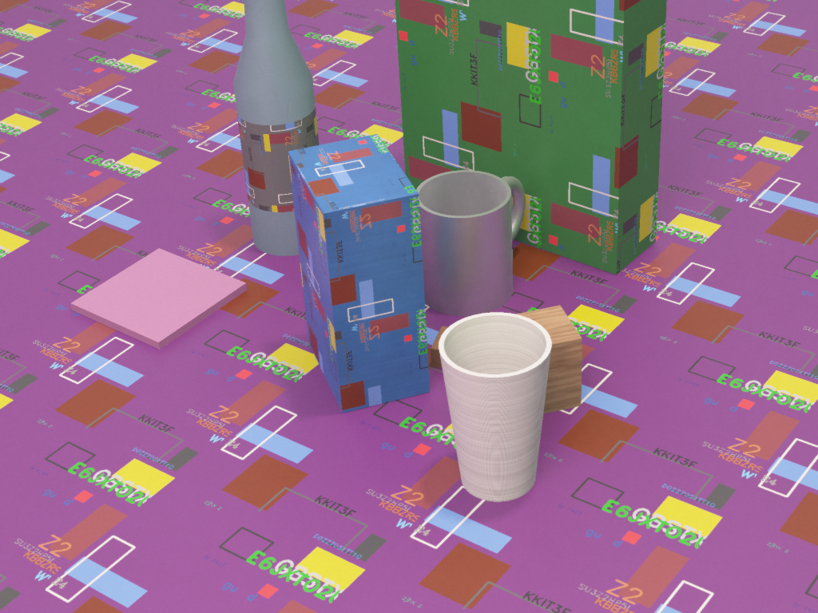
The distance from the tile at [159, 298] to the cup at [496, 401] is 14.0 inches.
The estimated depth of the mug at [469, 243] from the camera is 42.5 inches.
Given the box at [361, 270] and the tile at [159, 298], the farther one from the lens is the tile.
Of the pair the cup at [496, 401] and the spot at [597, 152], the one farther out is the spot at [597, 152].
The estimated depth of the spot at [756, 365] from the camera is 41.1 inches.
